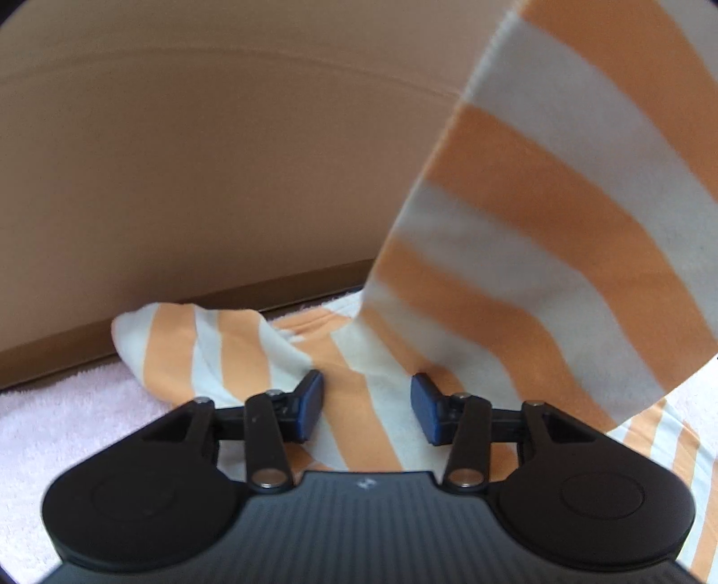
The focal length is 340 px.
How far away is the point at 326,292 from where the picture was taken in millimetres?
259

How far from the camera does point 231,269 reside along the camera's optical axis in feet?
0.622

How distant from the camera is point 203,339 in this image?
15.0 centimetres

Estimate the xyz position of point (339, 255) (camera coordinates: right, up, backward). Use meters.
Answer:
(-0.022, 0.033, -0.243)

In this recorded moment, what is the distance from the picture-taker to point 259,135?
5.75 inches

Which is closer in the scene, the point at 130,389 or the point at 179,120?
the point at 179,120

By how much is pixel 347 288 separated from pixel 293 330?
10.1cm

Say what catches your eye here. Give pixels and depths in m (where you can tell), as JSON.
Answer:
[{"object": "cardboard box", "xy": [180, 179], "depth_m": 0.134}, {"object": "striped garment", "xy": [539, 251]}]

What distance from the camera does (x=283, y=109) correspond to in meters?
0.145

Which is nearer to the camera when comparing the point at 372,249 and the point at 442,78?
the point at 442,78

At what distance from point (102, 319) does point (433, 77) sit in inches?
9.94

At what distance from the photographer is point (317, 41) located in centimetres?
12.8

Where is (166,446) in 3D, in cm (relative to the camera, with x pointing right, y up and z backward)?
(-4.8, -3.4, -6.3)

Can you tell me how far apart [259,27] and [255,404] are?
155mm

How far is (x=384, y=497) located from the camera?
5.5 centimetres

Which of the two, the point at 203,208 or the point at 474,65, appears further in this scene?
the point at 474,65

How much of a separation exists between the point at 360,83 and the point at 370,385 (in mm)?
160

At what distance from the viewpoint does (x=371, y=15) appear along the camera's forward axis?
0.436ft
